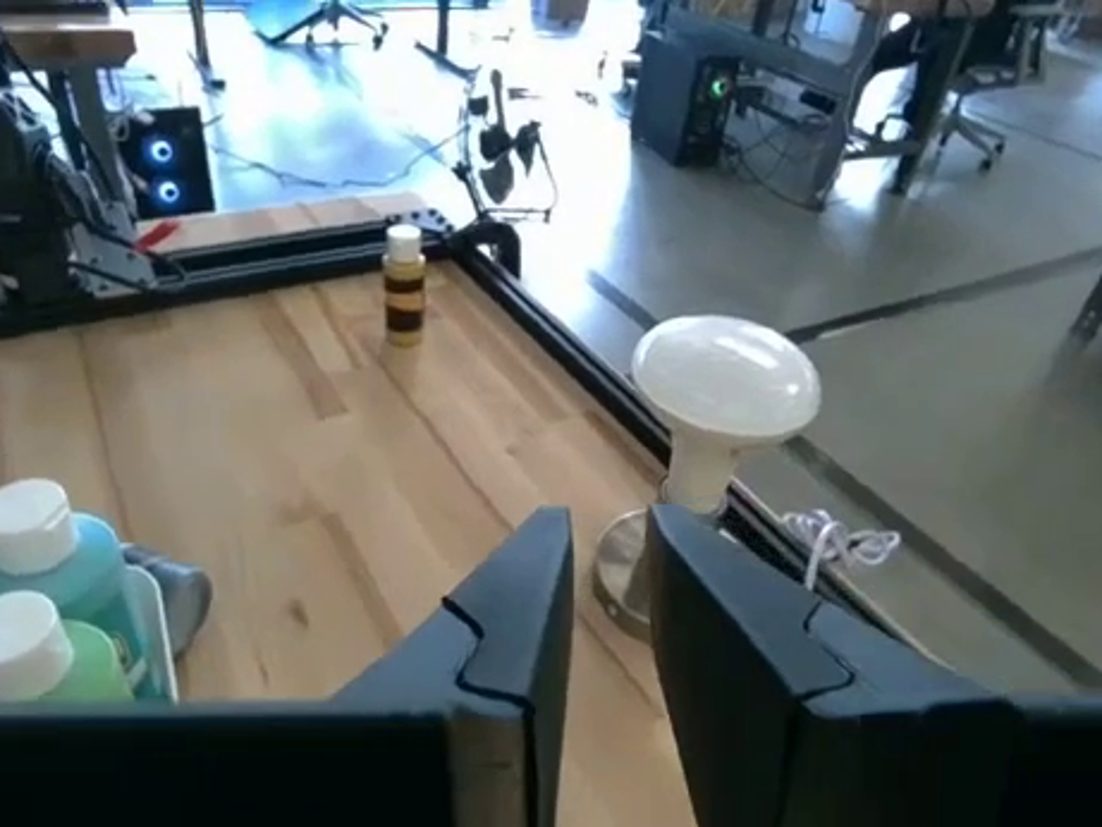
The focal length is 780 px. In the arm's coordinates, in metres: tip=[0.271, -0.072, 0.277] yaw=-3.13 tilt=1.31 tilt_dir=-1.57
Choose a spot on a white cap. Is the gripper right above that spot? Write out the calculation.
White cap: pixel (15, 656)
Going straight down, the gripper lands: below the image
Error right in the image ≈ -0.159 m
Error up in the image ≈ 0.062 m
Image right, in the arm's axes = (cos(yaw), sin(yaw)) = (cos(-3.13), sin(-3.13)) = (-1.000, -0.012)
Image up, in the arm's axes = (-sin(yaw), cos(yaw)) = (0.012, -1.000)
Move = error right × image right + error up × image up = -0.159 × (-1.000, -0.012) + 0.062 × (0.012, -1.000) = (0.160, -0.060) m
Goal = tip + move = (0.271, -0.072) + (0.160, -0.060) = (0.431, -0.132) m
Length of the move = √(0.160² + (-0.060)²) = 0.171 m
Lined up (within 0.02 m)? 0.171 ≥ 0.02, so no
